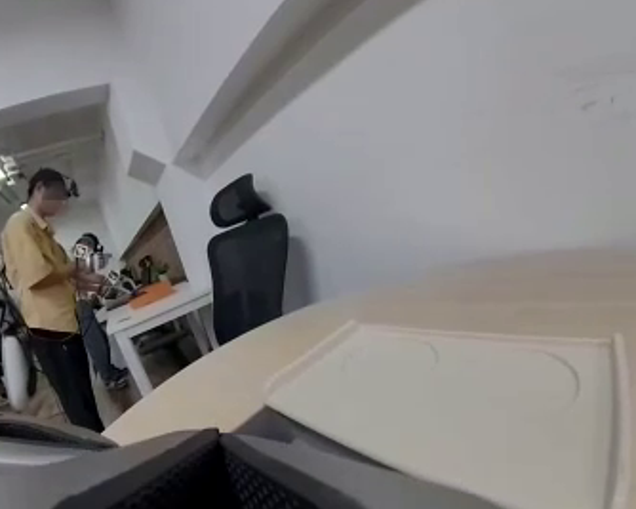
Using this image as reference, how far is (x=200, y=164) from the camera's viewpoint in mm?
1501

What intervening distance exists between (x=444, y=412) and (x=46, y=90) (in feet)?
6.567

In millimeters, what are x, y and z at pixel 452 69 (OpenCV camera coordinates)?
(310, -393, 593)

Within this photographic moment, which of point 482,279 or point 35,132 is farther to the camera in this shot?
point 35,132

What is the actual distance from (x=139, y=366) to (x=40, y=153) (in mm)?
3107

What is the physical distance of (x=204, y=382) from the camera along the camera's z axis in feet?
1.429

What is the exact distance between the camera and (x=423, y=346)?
0.255 m

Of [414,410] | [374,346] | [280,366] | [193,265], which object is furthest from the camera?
[193,265]

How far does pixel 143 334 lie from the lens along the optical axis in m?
1.201

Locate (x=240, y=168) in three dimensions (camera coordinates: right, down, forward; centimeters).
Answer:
(-33.3, -39.7, 126.4)

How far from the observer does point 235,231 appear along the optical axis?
1.235m

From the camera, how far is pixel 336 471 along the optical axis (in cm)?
7.6

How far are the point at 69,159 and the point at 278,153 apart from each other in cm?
413.8

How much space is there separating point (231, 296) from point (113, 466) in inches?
49.39

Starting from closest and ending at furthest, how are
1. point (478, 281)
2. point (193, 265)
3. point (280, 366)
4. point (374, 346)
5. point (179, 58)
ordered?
point (374, 346), point (280, 366), point (478, 281), point (179, 58), point (193, 265)

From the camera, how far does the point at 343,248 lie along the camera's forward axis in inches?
39.49

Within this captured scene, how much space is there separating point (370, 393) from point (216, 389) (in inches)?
11.60

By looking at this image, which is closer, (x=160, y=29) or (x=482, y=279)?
(x=482, y=279)

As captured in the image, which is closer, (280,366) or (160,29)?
(280,366)

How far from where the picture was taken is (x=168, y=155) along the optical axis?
1.456 metres

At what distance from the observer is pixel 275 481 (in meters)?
0.069

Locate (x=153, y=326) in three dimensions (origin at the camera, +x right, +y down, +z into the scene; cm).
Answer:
(-71.8, 32.3, 110.5)

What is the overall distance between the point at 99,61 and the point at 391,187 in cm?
176.8
